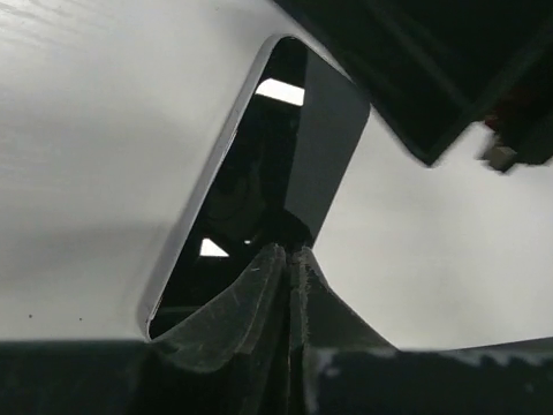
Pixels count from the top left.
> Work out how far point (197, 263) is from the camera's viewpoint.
221 millimeters
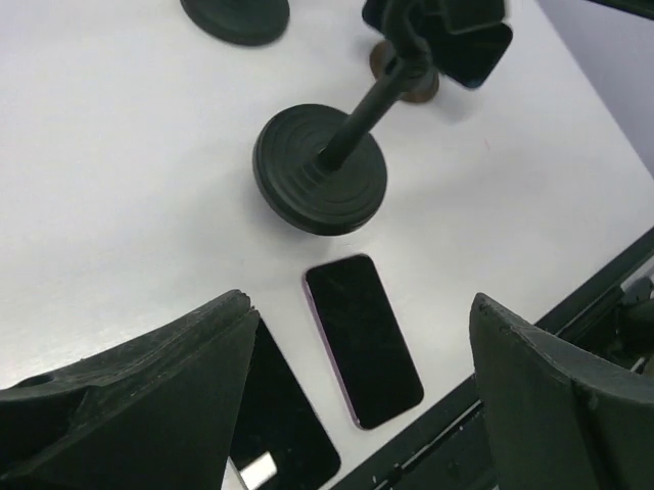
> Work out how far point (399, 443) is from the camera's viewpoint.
376 millimeters
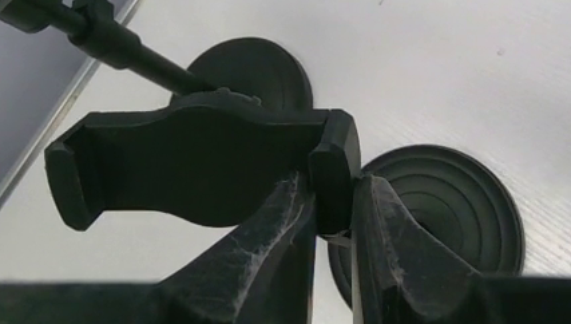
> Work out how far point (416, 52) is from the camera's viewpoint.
358 millimeters
